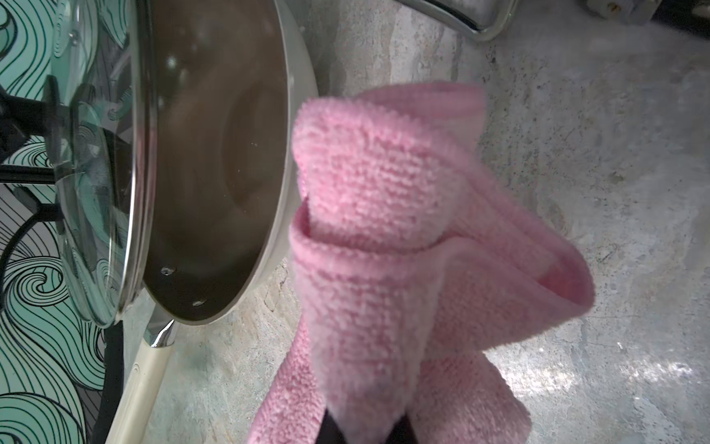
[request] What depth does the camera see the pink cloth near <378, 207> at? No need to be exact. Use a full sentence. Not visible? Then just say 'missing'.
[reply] The distance between the lens and the pink cloth near <378, 207> is 59 millimetres.
